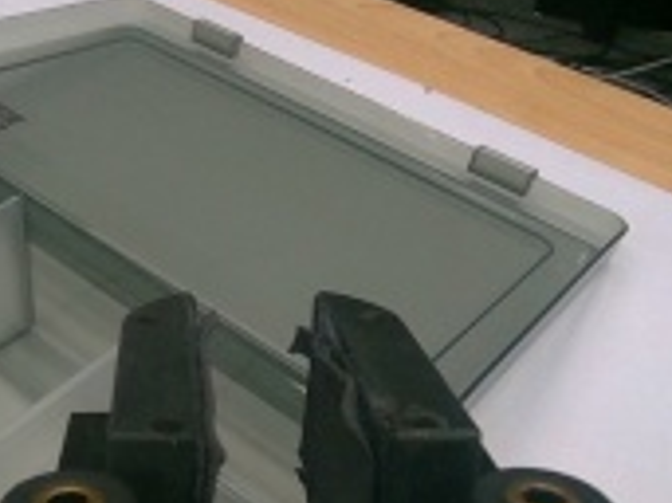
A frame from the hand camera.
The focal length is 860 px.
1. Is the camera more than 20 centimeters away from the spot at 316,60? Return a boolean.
True
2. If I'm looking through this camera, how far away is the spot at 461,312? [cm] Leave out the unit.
23.8
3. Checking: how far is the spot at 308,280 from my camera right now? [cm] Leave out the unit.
23.6
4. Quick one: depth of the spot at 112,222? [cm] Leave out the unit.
23.6
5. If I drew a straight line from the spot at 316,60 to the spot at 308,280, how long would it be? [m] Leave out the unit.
0.129
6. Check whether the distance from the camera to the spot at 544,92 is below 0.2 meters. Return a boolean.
False
